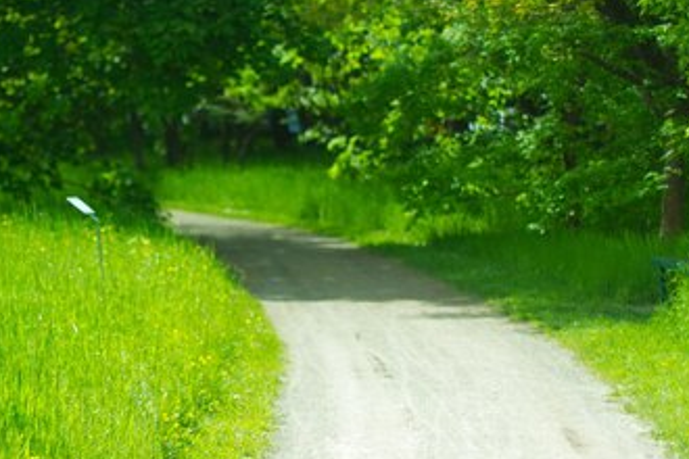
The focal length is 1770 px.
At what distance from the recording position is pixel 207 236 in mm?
28189

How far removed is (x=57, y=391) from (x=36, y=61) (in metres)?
14.6

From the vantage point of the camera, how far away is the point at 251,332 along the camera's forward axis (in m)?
15.8

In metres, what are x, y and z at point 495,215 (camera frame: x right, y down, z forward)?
(2.11, -0.19, 24.80)

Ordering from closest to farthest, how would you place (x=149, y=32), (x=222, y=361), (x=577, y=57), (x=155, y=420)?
1. (x=155, y=420)
2. (x=222, y=361)
3. (x=577, y=57)
4. (x=149, y=32)

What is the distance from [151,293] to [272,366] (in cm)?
120

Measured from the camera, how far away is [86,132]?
999 inches

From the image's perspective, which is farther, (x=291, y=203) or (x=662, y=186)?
(x=291, y=203)

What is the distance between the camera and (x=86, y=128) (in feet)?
83.3

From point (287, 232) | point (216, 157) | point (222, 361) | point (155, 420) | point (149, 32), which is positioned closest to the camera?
point (155, 420)

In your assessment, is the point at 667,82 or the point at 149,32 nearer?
the point at 667,82

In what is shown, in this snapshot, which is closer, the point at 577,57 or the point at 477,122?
the point at 577,57

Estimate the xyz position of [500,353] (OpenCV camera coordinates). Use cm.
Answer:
(132, 105, 1514)

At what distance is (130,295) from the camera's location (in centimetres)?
1431

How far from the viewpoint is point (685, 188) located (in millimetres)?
20907

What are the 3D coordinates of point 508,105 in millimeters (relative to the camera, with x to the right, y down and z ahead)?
(2284, -1732, 24741)

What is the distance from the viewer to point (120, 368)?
11.6 metres

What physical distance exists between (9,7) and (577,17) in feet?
32.9

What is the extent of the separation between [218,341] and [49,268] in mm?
1751

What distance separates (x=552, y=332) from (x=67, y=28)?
423 inches

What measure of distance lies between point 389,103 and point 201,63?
2646 mm

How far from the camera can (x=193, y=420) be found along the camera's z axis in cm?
1172

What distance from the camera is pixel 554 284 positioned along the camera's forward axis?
63.5 ft
